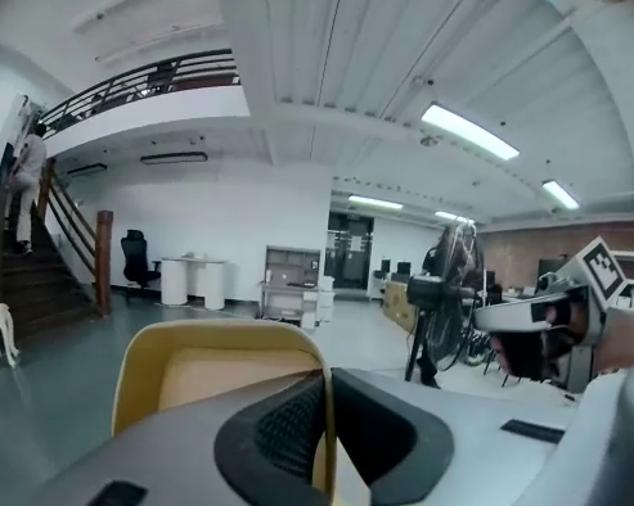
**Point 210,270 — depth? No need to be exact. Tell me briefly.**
Depth: 2.7 meters.

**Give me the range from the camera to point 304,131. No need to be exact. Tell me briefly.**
2.7 meters, roughly.

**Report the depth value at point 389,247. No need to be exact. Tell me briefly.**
It's 5.6 meters away.

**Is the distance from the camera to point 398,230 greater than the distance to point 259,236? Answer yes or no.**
Yes.

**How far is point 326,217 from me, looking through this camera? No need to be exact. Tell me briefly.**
It's roughly 3.5 meters from the lens.

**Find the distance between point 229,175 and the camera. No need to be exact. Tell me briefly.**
That's 3.3 meters.

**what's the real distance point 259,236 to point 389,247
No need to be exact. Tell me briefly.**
3.9 meters

